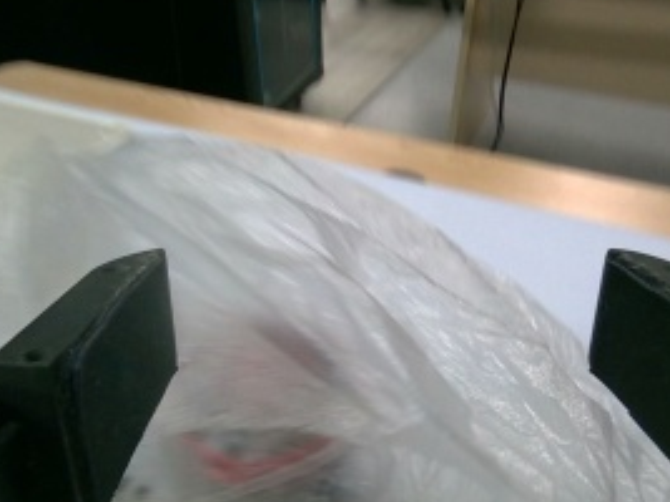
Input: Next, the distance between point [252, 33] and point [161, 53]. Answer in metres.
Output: 0.29
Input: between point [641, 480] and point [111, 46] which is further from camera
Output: point [111, 46]
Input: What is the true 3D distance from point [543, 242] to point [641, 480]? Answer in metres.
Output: 0.17
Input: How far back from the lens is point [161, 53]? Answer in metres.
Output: 1.47
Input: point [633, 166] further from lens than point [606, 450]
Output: Yes.
